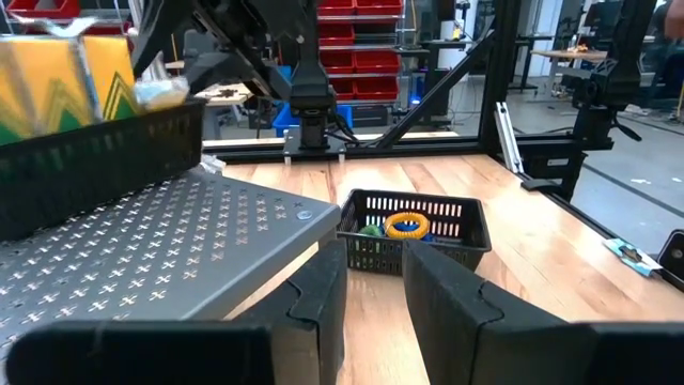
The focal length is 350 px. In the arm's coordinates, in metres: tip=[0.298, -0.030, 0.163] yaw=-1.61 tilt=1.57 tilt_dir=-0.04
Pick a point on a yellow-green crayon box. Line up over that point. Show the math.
Yellow-green crayon box: pixel (46, 106)
Spot straight below the gripper: (378, 332)
Error right in the picture: about -0.181 m
Error up in the picture: about 0.107 m
Picture right, in the arm's axes = (cos(yaw), sin(yaw)) = (cos(-1.61), sin(-1.61)) = (-0.039, -0.999)
Picture up, in the arm's axes = (-sin(yaw), cos(yaw)) = (0.999, -0.039)
Move = error right * picture right + error up * picture up = -0.181 * (-0.039, -0.999) + 0.107 * (0.999, -0.039) = (0.114, 0.177) m
New position = tip + move = (0.298, -0.030) + (0.114, 0.177) = (0.412, 0.147) m
Distance to move = sqrt(0.114^2 + 0.177^2) = 0.211 m
Lined up to begin with (within 0.02 m)? 0.211 >= 0.02, so no
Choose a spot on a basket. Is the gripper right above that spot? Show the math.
Basket: pixel (70, 170)
Spot straight below the gripper: (378, 332)
Error right in the picture: about -0.179 m
Error up in the picture: about 0.106 m
Picture right, in the arm's axes = (cos(yaw), sin(yaw)) = (cos(-1.61), sin(-1.61)) = (-0.039, -0.999)
Picture up, in the arm's axes = (-sin(yaw), cos(yaw)) = (0.999, -0.039)
Move = error right * picture right + error up * picture up = -0.179 * (-0.039, -0.999) + 0.106 * (0.999, -0.039) = (0.113, 0.175) m
New position = tip + move = (0.298, -0.030) + (0.113, 0.175) = (0.411, 0.145) m
Distance to move = sqrt(0.113^2 + 0.175^2) = 0.208 m
Lined up (within 0.02 m)? 0.208 >= 0.02, so no
